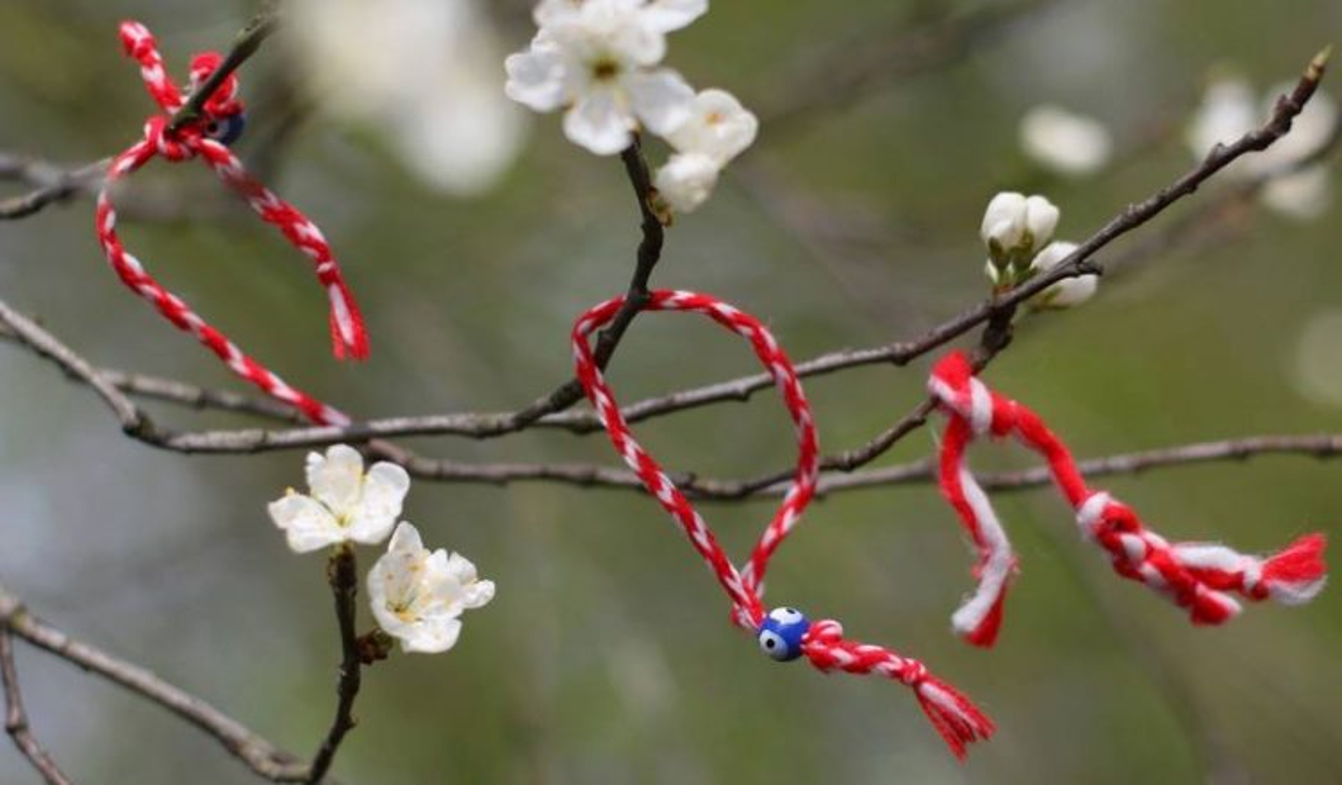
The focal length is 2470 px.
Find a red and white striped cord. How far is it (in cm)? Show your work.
Pixel: (784, 520)
Edge pixels: (605, 302), (959, 755)
Size in pixels = √((959 − 605)² + (755 − 302)²) = 575 px
True size ≈ 8.2 cm
Distance = focal length × true size ÷ size in pixels = 2470 × 8.2 ÷ 575 = 35.2 cm
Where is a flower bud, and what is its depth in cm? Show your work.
Pixel: (1016, 234)
Edge pixels: (998, 286), (1030, 197)
Size in pixels = √((1030 − 998)² + (286 − 197)²) = 95 px
True size ≈ 1.4 cm
Distance = focal length × true size ÷ size in pixels = 2470 × 1.4 ÷ 95 = 36.4 cm
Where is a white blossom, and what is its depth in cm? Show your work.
Pixel: (341, 502)
Edge pixels: (275, 523), (409, 477)
Size in pixels = √((409 − 275)² + (523 − 477)²) = 142 px
True size ≈ 1.9 cm
Distance = focal length × true size ÷ size in pixels = 2470 × 1.9 ÷ 142 = 33.0 cm
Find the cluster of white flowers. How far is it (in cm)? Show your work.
Pixel: (405, 566)
Edge pixels: (307, 457), (459, 632)
Size in pixels = √((459 − 307)² + (632 − 457)²) = 232 px
True size ≈ 3.2 cm
Distance = focal length × true size ÷ size in pixels = 2470 × 3.2 ÷ 232 = 34.1 cm
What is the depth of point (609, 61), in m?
0.31
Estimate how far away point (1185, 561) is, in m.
0.35
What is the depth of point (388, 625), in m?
0.34
